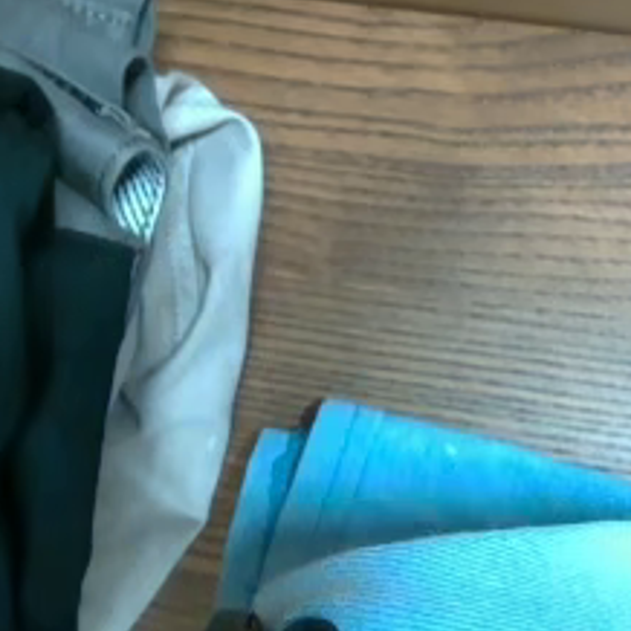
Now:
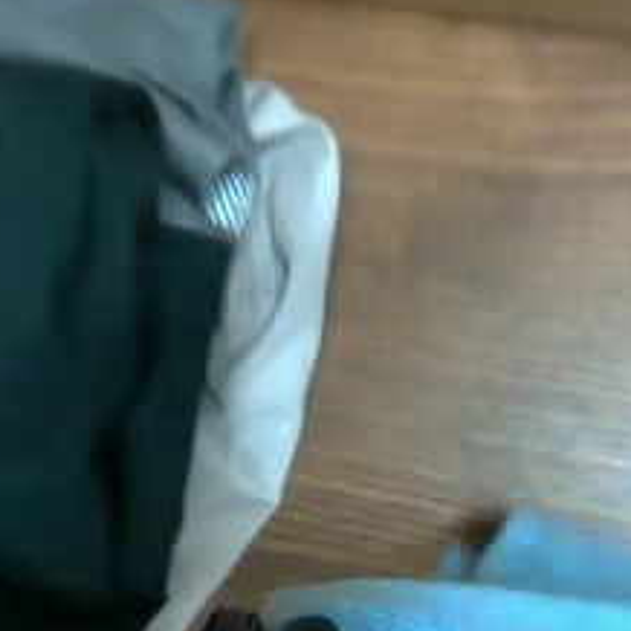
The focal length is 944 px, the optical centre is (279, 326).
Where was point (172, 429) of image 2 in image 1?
[73, 453]
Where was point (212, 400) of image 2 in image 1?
[127, 416]
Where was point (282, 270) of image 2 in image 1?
[202, 274]
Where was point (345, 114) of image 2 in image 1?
[267, 106]
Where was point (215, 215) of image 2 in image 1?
[122, 217]
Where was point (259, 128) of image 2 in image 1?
[174, 123]
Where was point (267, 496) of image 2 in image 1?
[194, 513]
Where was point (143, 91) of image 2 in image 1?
[32, 82]
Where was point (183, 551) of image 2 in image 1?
[98, 579]
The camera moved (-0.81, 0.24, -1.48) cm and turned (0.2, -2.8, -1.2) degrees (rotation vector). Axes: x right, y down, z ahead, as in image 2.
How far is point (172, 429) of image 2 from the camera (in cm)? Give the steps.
In image 1: (73, 453)
Lens distortion: small
With the camera's turn undone = (73, 453) rotated by (-0.2, 2.8, 1.2) degrees = (118, 451)
Disparity in x = 118 - 172 = -54 px
Pixels from centre = 118 - 279 = -161 px
Depth = (focal length * move right - pixels from centre * move ahead) / disparity = (944 * (-0.81) - (-161) * (-1.48)) / (-54) = (-764.64 - 238.28) / (-54) = -1002.92 / (-54) = 18.6 cm
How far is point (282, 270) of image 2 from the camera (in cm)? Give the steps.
In image 1: (202, 274)
Lens distortion: small
With the camera's turn undone = (202, 274) rotated by (-0.2, 2.8, 1.2) degrees = (249, 276)
Disparity in x = 249 - 282 = -33 px
Pixels from centre = 249 - 279 = -30 px
Depth = (focal length * move right - pixels from centre * move ahead) / disparity = (944 * (-0.81) - (-30) * (-1.48)) / (-33) = (-764.64 - 44.4) / (-33) = -809.04 / (-33) = 24.5 cm
